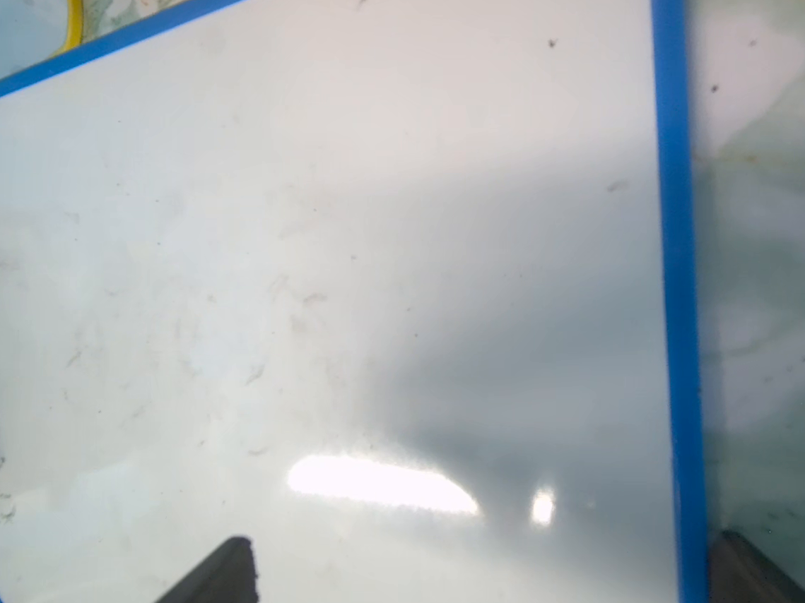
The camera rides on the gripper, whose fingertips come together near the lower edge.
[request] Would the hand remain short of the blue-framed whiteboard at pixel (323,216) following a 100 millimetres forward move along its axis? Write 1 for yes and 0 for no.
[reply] 0
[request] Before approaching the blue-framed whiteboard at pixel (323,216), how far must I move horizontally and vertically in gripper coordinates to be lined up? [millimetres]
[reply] In gripper coordinates, pointing the fingers straight at the blue-framed whiteboard at pixel (323,216) calls for a shift of 44 millimetres to the left and 43 millimetres up.
